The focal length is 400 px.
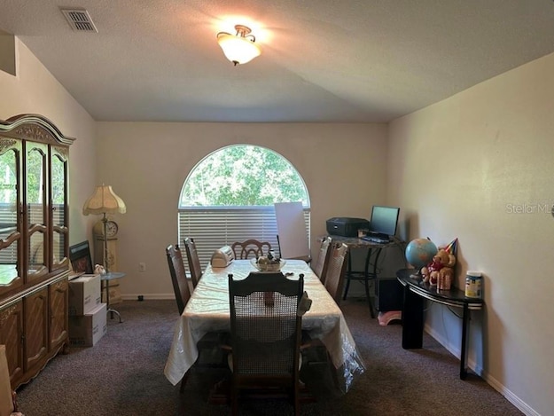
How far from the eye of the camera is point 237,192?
5.39m

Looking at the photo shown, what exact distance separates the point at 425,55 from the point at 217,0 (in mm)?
1544

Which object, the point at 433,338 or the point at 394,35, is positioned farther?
the point at 433,338

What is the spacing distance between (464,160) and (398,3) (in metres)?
1.59

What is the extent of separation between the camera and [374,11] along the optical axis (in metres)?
2.49

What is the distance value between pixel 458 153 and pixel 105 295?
429cm

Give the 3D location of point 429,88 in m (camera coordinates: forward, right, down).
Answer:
(3.59, 1.38, -1.09)

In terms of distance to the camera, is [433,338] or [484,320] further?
[433,338]

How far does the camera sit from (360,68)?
3438mm

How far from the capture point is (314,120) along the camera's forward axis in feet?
16.9

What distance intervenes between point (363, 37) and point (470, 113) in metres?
1.18

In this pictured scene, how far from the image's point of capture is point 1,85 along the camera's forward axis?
310cm

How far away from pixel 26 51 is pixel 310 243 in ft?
12.3

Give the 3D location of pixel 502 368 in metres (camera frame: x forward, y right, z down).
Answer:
(2.90, 1.65, 1.17)

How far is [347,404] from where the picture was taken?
107 inches

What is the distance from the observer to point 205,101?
4.50 metres

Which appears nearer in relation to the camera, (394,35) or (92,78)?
(394,35)

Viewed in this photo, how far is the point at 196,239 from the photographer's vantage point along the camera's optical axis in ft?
17.5

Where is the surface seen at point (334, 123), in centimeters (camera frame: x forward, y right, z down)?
(529, 77, -113)

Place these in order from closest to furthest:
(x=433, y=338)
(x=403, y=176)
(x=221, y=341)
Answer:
(x=221, y=341) < (x=433, y=338) < (x=403, y=176)

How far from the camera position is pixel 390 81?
11.9ft

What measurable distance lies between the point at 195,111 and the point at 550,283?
393cm

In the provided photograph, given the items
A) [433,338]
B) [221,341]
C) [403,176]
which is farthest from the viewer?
[403,176]
